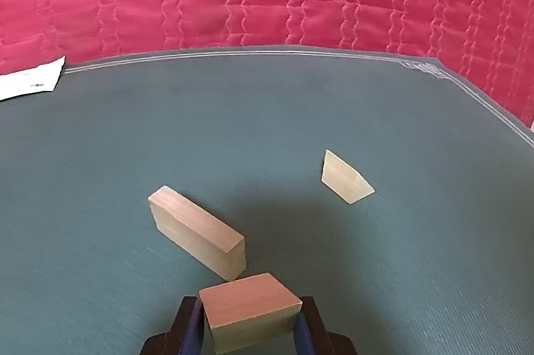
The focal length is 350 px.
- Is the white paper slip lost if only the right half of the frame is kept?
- Yes
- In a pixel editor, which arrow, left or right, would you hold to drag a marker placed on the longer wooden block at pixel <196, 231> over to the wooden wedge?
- Right
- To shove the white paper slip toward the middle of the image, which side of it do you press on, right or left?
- Left
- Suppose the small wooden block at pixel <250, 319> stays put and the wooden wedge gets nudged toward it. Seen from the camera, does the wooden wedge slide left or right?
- Left
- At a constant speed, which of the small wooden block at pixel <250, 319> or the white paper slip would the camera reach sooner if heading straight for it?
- The small wooden block
